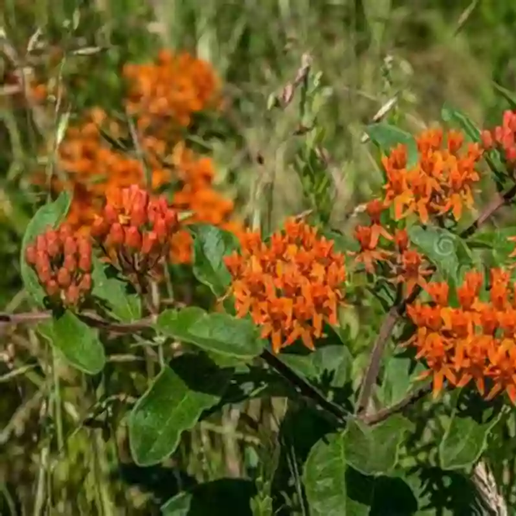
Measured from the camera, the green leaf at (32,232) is 24.7 inches away.
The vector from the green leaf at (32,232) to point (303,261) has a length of 4.0 inches.
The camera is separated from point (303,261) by 23.7 inches.
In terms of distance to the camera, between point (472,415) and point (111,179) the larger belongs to point (111,179).
